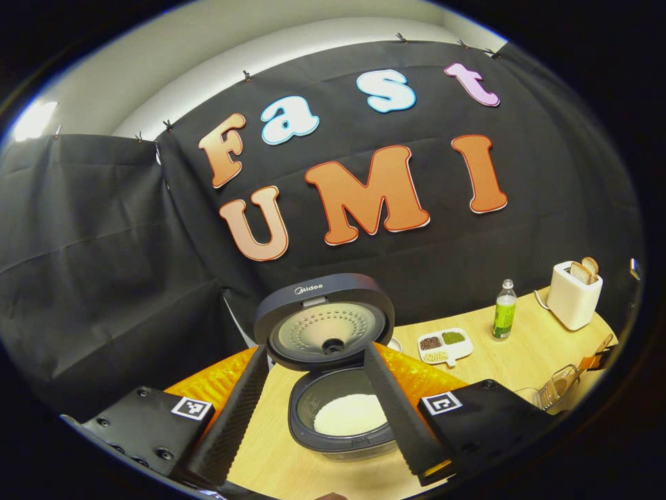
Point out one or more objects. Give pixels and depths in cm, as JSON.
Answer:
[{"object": "seed dish", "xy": [445, 344], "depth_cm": 54.9}, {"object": "cooker", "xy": [339, 378], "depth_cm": 39.6}]

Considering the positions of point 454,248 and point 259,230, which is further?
point 259,230

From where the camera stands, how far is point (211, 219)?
945mm

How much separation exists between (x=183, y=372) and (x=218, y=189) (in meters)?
0.91

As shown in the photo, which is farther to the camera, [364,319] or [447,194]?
[447,194]

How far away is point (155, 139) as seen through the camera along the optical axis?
2.755ft

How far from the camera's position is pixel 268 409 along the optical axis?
45.8cm

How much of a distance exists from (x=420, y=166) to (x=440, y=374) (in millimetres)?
685

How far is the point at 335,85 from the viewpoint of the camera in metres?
0.63

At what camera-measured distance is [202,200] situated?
927 millimetres

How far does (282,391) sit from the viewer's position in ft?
1.77

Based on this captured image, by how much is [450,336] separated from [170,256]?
1.15 metres

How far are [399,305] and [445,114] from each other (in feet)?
2.56

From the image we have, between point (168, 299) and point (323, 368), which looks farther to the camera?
point (168, 299)

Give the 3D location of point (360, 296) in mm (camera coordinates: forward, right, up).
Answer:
(296, 38, -71)

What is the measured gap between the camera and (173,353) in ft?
2.00

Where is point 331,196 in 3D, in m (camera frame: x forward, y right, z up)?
(0.712, -0.001, 0.201)

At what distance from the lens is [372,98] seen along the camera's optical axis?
1.982 ft
